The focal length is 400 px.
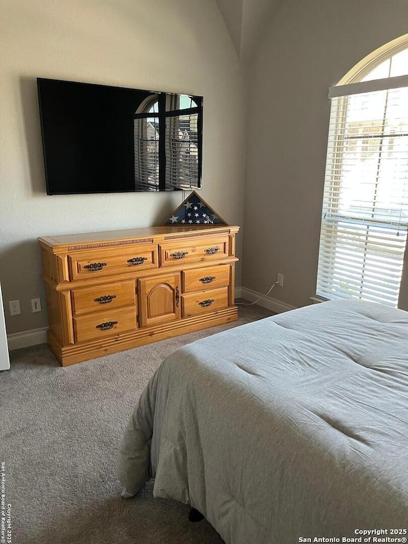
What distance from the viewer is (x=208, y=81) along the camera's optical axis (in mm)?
3613

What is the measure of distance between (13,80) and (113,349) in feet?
6.58

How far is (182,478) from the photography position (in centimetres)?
142

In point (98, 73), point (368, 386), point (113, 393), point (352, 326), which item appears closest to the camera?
point (368, 386)

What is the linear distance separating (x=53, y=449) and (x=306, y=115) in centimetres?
301

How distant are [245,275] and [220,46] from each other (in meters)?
2.17

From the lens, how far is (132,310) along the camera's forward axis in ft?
10.1

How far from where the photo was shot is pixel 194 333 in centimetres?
342

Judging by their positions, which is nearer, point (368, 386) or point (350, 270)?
point (368, 386)

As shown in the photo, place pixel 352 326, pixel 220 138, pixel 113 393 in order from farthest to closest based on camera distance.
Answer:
pixel 220 138 > pixel 113 393 > pixel 352 326

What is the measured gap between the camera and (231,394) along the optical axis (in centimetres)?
127

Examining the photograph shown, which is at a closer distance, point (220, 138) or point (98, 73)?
point (98, 73)

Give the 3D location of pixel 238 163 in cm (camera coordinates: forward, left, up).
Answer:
(400, -34, 107)

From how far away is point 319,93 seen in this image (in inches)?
126

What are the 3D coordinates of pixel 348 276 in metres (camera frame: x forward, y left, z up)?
(3.21, -1.15, -0.04)

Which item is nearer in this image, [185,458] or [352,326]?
[185,458]

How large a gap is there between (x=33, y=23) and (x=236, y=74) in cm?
179

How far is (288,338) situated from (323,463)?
66 cm

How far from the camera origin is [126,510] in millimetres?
1669

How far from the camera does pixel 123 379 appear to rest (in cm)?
267

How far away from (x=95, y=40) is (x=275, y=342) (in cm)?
265

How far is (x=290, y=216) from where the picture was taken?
11.9 ft

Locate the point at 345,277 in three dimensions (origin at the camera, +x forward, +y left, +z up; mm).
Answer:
(3238, -1132, -41)
